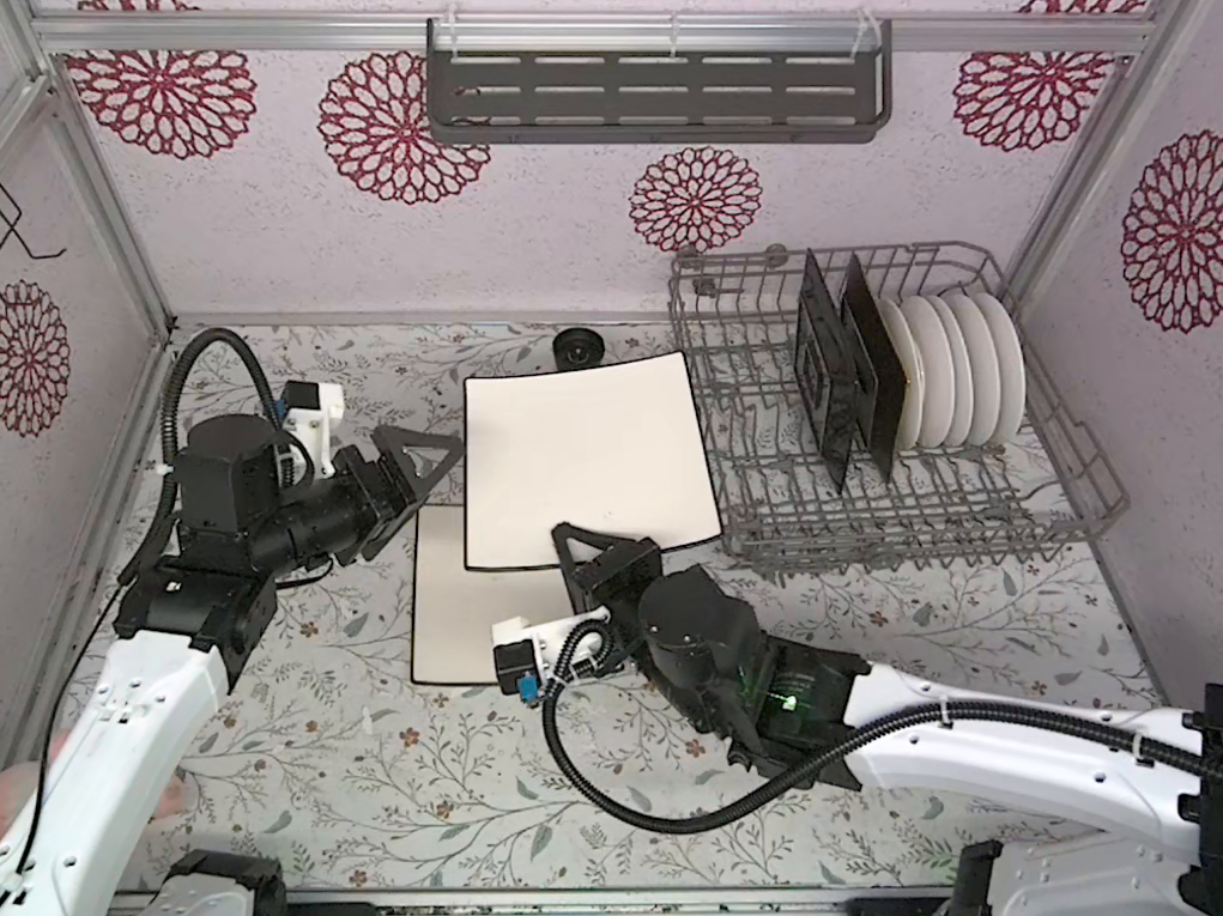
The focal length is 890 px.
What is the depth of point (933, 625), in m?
0.947
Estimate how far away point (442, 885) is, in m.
0.789
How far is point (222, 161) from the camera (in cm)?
108.4
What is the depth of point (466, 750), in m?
0.865
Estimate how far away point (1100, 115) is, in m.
1.027
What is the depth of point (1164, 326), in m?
0.979
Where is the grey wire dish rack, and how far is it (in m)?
(885, 408), 0.981 m
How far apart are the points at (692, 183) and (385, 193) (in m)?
0.391
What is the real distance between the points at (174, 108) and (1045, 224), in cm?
108.0
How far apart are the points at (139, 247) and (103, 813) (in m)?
0.885
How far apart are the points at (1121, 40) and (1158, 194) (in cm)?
17.3
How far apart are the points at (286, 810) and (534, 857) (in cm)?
23.5
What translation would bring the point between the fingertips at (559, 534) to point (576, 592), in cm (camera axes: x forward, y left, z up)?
-8.8, -1.1, -3.0
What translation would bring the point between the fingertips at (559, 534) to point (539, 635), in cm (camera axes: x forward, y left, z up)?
-9.7, 1.7, -6.0
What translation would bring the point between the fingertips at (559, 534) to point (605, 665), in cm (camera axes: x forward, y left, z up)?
-10.7, -3.1, -7.9
